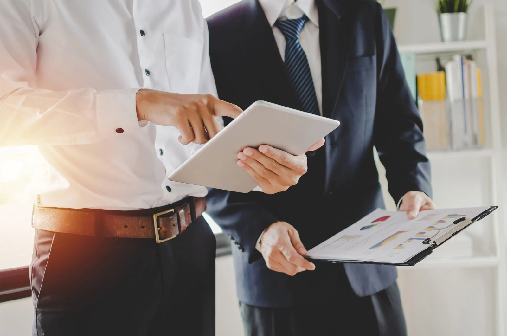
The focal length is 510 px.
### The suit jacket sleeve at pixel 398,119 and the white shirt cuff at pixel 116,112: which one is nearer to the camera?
the white shirt cuff

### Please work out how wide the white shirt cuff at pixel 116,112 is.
0.072 meters

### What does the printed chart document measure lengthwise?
0.344 meters

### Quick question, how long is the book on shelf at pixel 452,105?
0.295 meters

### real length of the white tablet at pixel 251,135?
0.266 meters

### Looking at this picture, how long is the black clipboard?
0.298 meters

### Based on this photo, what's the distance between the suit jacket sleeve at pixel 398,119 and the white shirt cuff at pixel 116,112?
0.760 meters

